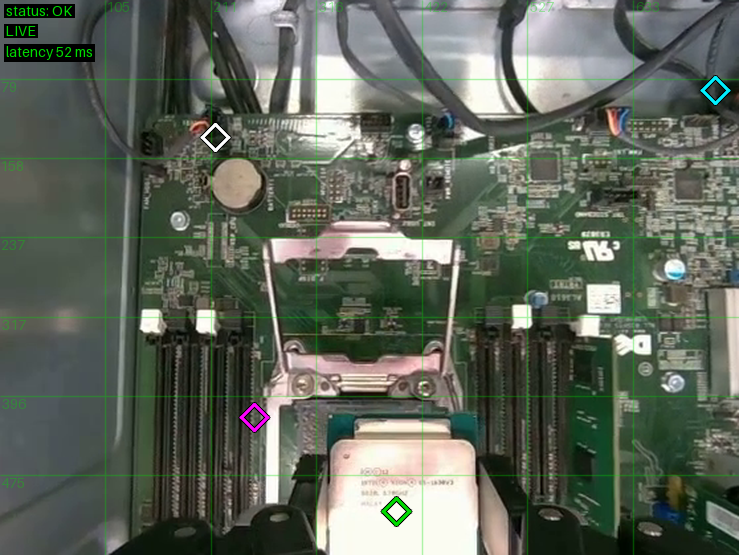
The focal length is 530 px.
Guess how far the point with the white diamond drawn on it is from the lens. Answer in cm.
20.2cm
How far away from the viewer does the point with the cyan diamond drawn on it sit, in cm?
21.4cm
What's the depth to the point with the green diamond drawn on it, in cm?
15.3cm
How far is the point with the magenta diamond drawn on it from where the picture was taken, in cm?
20.4cm
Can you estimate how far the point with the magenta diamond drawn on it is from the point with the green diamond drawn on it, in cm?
7.4cm
